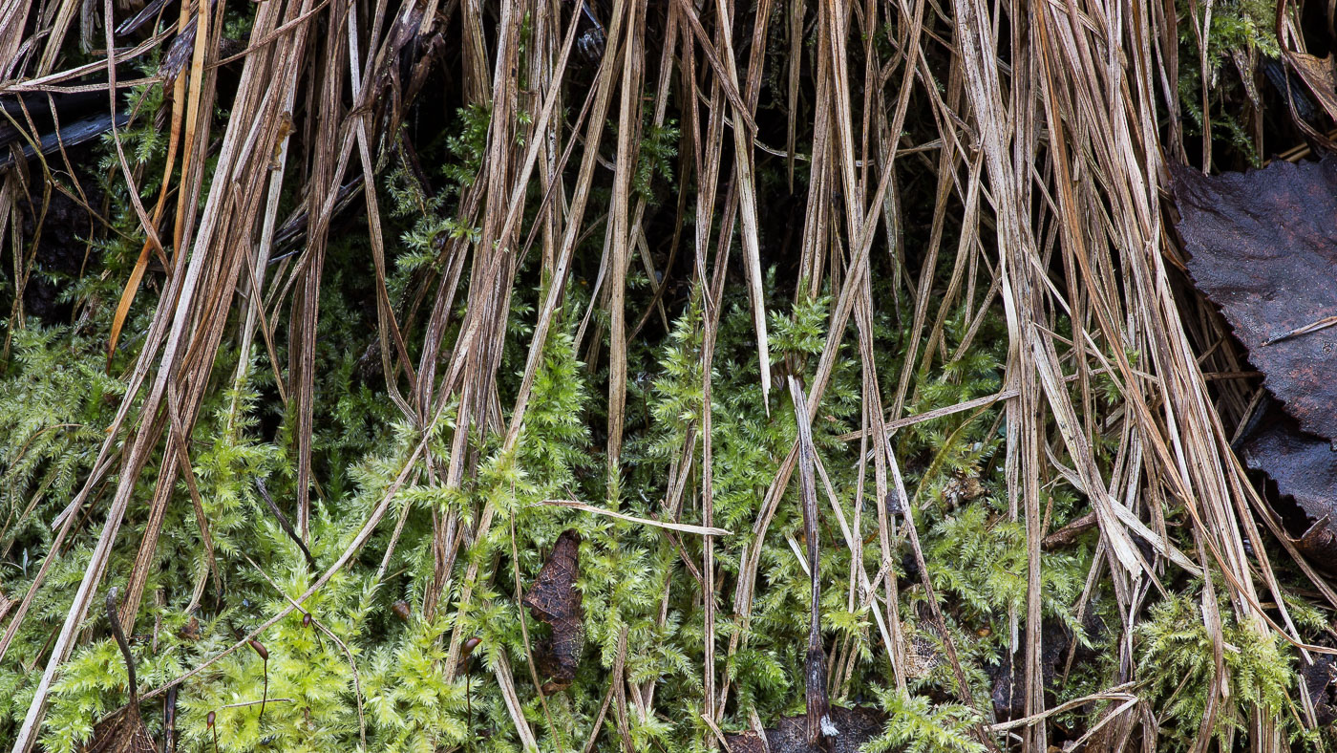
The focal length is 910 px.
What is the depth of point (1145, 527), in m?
0.250
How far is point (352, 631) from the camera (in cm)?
23.0
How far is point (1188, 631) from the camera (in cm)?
23.7
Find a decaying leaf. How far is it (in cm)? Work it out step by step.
Position in the image: (559, 613)
Edge pixels: (555, 692), (563, 531)
Span in pixels = sqrt((563 - 555)^2 + (692 - 531)^2) = 161 px
Real span ≈ 4.1 cm
Distance from the camera = focal length * real span / span in pixels = 910 * 4.1 / 161 = 23.2 cm
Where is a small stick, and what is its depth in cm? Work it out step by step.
Position in the image: (813, 569)
Edge pixels: (792, 376), (818, 742)
Span in pixels = sqrt((818 - 792)^2 + (742 - 376)^2) = 367 px
Real span ≈ 9.0 cm
Distance from the camera = focal length * real span / span in pixels = 910 * 9.0 / 367 = 22.3 cm
